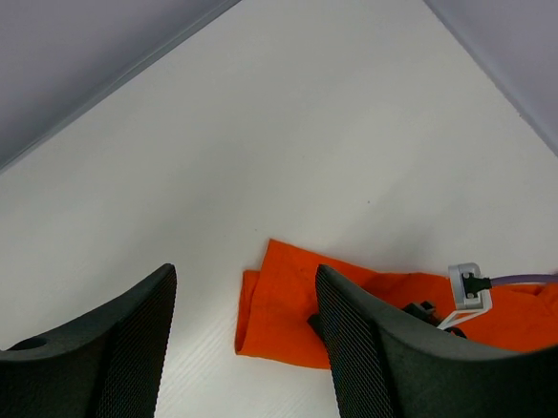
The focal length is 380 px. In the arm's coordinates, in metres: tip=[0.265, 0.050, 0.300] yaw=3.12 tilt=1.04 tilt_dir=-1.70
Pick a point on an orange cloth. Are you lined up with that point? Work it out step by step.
Orange cloth: at (278, 295)
Going straight down, the gripper lands at: (200, 285)
Gap right in the image ≈ 0.090 m
Gap up in the image ≈ -0.011 m
Image right, in the arm's axes = (cos(yaw), sin(yaw)) = (cos(3.12), sin(3.12)) = (-1.000, 0.022)
Image up, in the arm's axes = (-sin(yaw), cos(yaw)) = (-0.022, -1.000)
Move = gap right × image right + gap up × image up = 0.090 × (-1.000, 0.022) + (-0.011) × (-0.022, -1.000) = (-0.090, 0.013) m
New position = tip + move = (0.265, 0.050) + (-0.090, 0.013) = (0.175, 0.063) m
Length of the move = √((-0.090)² + 0.013²) = 0.091 m
Lined up (within 0.02 m)? 0.091 ≥ 0.02, so no
